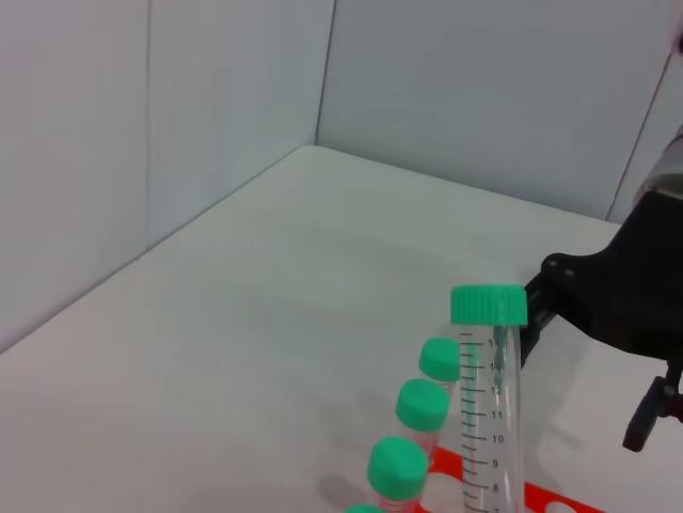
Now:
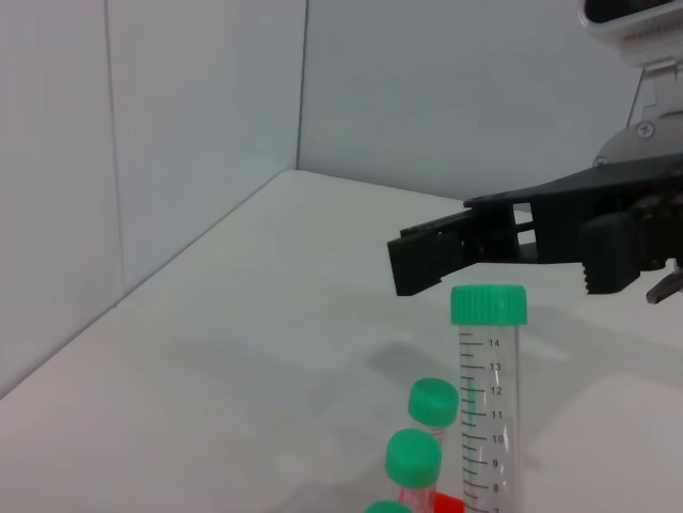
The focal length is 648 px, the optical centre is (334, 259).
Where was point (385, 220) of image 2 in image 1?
[398, 200]
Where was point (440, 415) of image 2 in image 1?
[447, 370]
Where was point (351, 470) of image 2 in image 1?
[354, 426]
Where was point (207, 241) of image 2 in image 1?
[226, 206]
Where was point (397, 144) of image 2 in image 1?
[415, 128]
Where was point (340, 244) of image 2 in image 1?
[354, 219]
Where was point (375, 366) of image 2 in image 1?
[381, 334]
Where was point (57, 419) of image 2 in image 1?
[80, 357]
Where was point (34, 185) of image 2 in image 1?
[74, 134]
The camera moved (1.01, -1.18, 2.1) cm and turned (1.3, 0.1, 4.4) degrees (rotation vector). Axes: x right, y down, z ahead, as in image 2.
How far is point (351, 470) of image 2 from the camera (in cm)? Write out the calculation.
Same point in image 1: (354, 426)
Lens distortion: small
Without the rotation = (354, 426) rotated by (-1.3, -0.1, -4.4) degrees = (366, 440)
Parallax in y = 440 − 470 = -30 px
Pixels from centre = 440 − 259 = 181 px
Depth = (focal length × move down − pixels from centre × move ahead) / parallax = (648 × (-1.18) − 181 × 2.1) / (-30) = (-764.64 − 380.1) / (-30) = -1144.74 / (-30) = 38.2 cm
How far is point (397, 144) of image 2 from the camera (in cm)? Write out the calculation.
Same point in image 1: (415, 128)
Lens distortion: small
Without the rotation = (415, 128) rotated by (-1.3, -0.1, -4.4) degrees = (404, 138)
Parallax in x = 404 − 397 = 7 px, too small to triangulate
Depth by eye ≈ 78.2 cm
